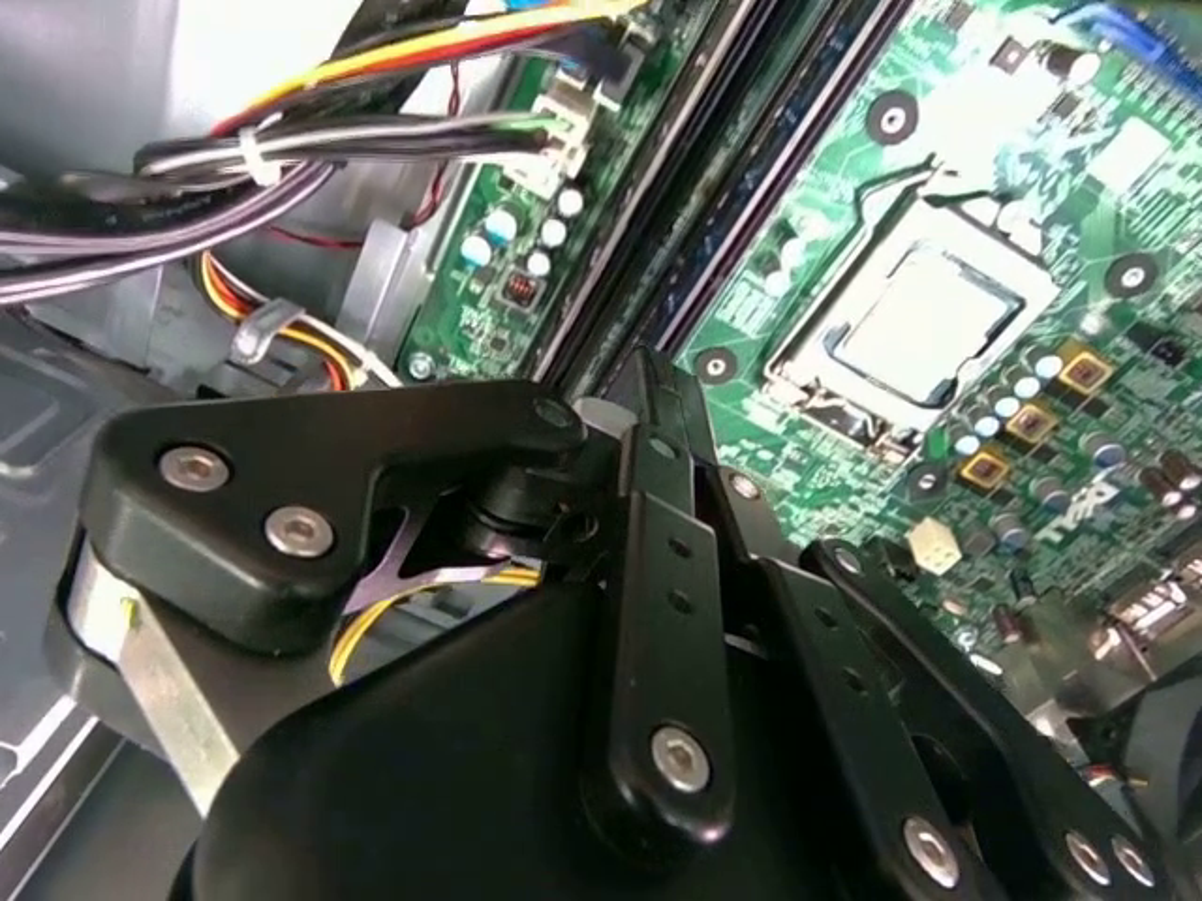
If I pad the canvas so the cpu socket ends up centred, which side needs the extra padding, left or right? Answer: Right
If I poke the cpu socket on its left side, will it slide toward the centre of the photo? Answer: No
